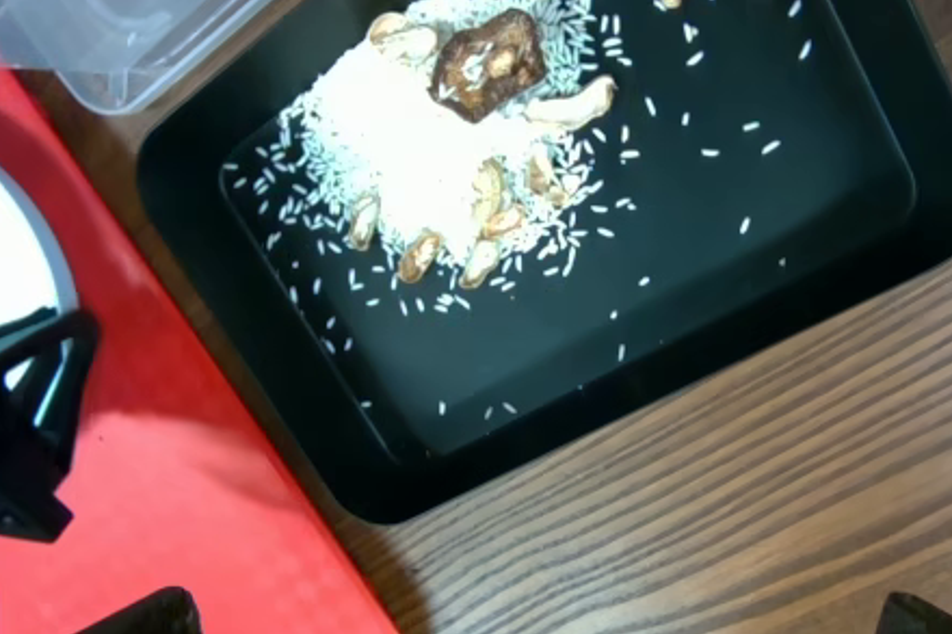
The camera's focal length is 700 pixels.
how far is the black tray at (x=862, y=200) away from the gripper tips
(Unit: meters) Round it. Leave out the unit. 0.23
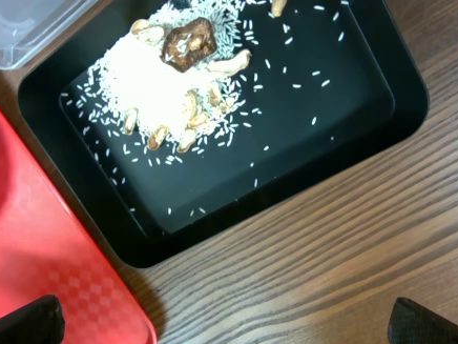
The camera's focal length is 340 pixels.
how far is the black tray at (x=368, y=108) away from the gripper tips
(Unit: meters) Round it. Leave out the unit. 0.22
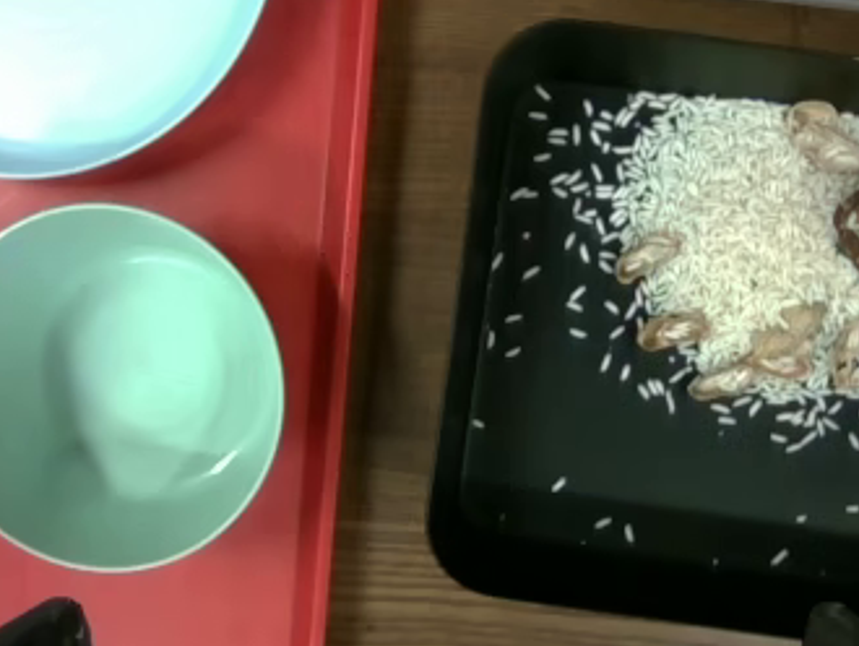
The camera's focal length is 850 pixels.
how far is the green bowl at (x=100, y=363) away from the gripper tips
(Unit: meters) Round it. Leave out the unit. 0.26
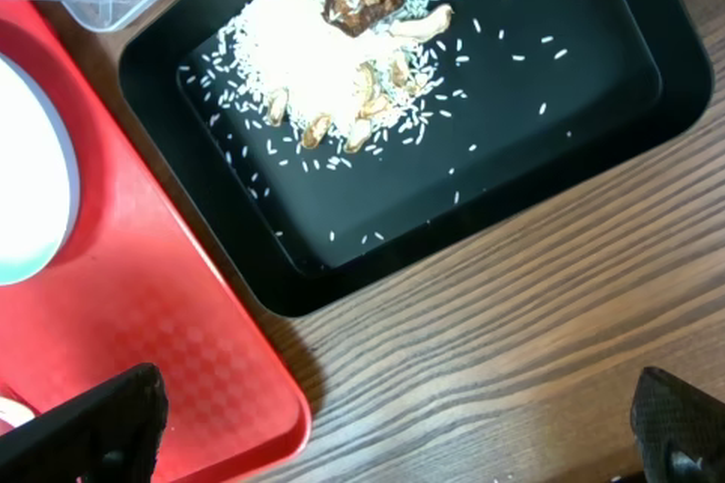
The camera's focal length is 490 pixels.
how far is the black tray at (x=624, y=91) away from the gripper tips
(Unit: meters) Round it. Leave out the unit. 0.23
